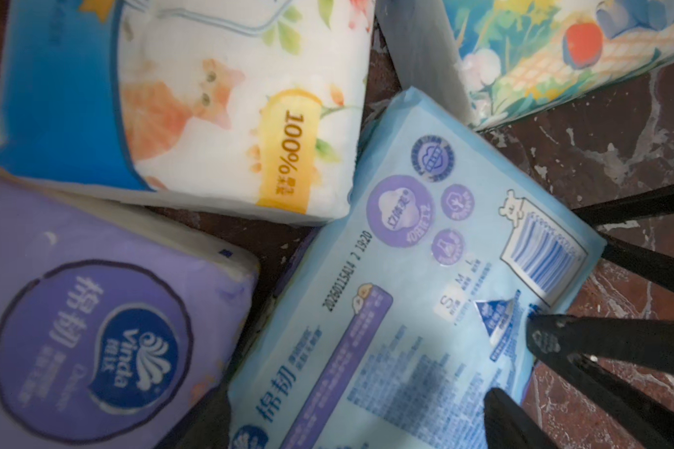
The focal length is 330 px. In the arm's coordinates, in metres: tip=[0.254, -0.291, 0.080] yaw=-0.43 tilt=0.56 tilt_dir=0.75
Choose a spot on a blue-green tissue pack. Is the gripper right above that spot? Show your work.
Blue-green tissue pack: at (455, 251)
Spot straight below the gripper: (354, 394)
Offset right in the image ≈ 0.034 m
Offset up in the image ≈ 0.041 m
Image right, in the arm's axes = (cos(yaw), sin(yaw)) = (cos(-0.43), sin(-0.43)) = (0.909, -0.417)
Image up, in the arm's axes = (-sin(yaw), cos(yaw)) = (0.417, 0.909)
Move = offset right × image right + offset up × image up = 0.034 × (0.909, -0.417) + 0.041 × (0.417, 0.909) = (0.048, 0.023) m
New position = tip + move = (0.254, -0.291) + (0.048, 0.023) = (0.302, -0.268) m
Distance to move = √(0.048² + 0.023²) = 0.053 m
Lined up (within 0.02 m)? 0.053 ≥ 0.02, so no
